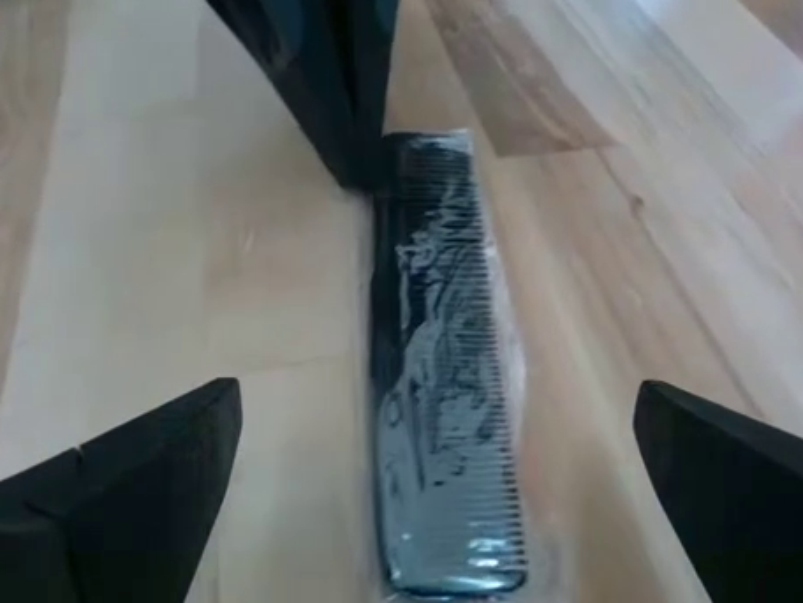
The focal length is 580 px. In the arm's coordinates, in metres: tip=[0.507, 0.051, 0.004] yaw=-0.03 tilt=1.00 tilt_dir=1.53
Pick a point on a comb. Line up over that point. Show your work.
Comb: pixel (446, 491)
Going straight down, the gripper lands at: (433, 435)
Error right in the image ≈ 0.002 m
Error up in the image ≈ -0.012 m
Image right, in the arm's axes = (cos(yaw), sin(yaw)) = (cos(-0.03), sin(-0.03)) = (1.000, -0.030)
Image up, in the arm's axes = (-sin(yaw), cos(yaw)) = (0.030, 1.000)
Move = error right × image right + error up × image up = 0.002 × (1.000, -0.030) + (-0.012) × (0.030, 1.000) = (0.002, -0.012) m
Goal = tip + move = (0.507, 0.051) + (0.002, -0.012) = (0.509, 0.039) m
Length of the move = √(0.002² + (-0.012)²) = 0.012 m
Already lined up (within 0.02 m)? 0.012 < 0.02, so yes
